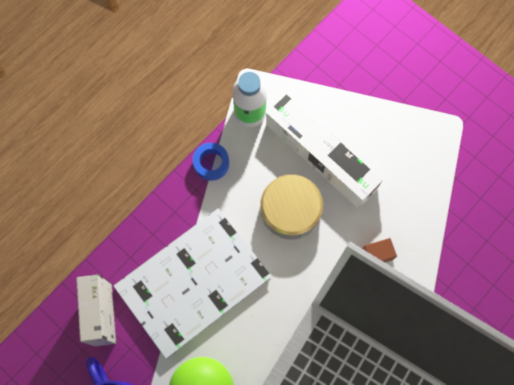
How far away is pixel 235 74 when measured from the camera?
1.974m

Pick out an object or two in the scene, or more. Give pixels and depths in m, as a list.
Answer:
- bottle (250, 99): 0.915 m

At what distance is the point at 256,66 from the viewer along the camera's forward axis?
6.502 feet

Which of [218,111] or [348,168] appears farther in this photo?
[218,111]

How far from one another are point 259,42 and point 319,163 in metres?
1.140

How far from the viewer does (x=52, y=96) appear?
1.952 m

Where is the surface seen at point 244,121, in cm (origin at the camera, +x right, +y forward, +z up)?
(-1.8, 97.4, 10.1)

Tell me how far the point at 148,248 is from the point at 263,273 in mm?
161

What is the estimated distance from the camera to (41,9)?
203.3cm

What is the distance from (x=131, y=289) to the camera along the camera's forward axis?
91.1 cm

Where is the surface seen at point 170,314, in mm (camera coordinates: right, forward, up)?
(-114, 902, -160)

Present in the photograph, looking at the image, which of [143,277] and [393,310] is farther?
[143,277]

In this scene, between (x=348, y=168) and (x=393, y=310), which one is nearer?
(x=393, y=310)

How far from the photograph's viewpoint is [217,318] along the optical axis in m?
0.901

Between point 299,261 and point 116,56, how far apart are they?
1.251m

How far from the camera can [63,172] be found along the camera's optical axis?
188.8 centimetres

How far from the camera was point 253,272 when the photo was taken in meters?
0.918

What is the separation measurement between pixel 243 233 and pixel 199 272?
8.3 centimetres
